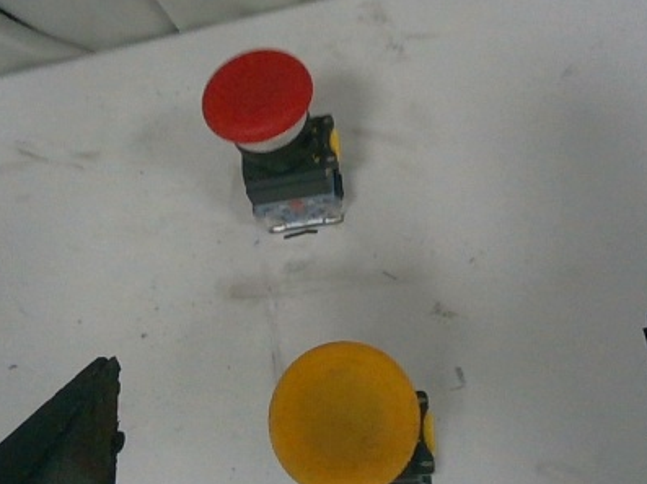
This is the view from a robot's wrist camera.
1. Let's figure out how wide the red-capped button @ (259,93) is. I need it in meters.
0.038
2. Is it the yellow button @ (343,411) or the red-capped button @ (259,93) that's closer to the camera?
yellow button
